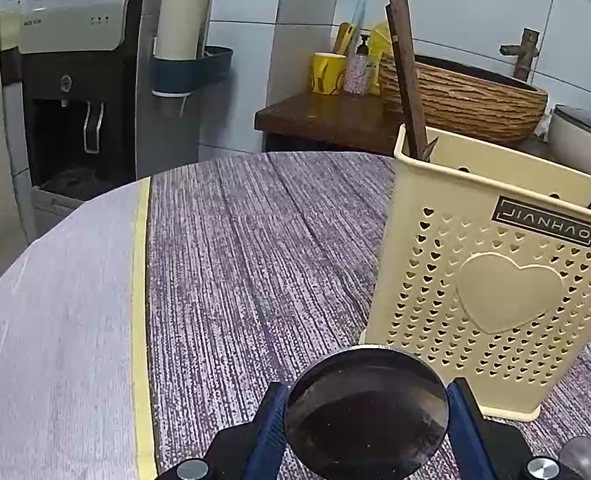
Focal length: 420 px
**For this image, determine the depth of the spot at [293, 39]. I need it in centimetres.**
The spot at [293, 39] sits about 89.3 centimetres away.

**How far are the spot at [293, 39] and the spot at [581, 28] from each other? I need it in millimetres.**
Approximately 777 millimetres.

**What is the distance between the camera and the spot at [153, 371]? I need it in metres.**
The camera is 0.251 metres from the spot at [153, 371].

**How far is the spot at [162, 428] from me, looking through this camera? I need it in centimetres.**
Roughly 21.6 centimetres from the viewpoint.

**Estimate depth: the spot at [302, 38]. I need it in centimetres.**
93.7 centimetres or so.

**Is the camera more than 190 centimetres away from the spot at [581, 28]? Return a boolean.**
False

